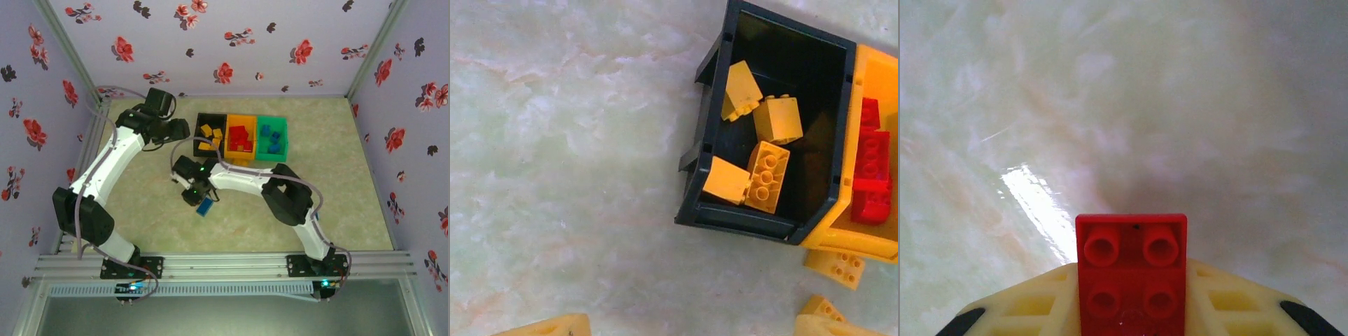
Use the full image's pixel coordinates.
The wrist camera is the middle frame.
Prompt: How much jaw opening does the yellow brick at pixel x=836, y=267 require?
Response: 1.1 inches

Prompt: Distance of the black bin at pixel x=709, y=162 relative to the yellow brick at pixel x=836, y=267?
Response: 7.2 inches

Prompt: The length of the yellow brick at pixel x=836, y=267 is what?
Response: 2.3 inches

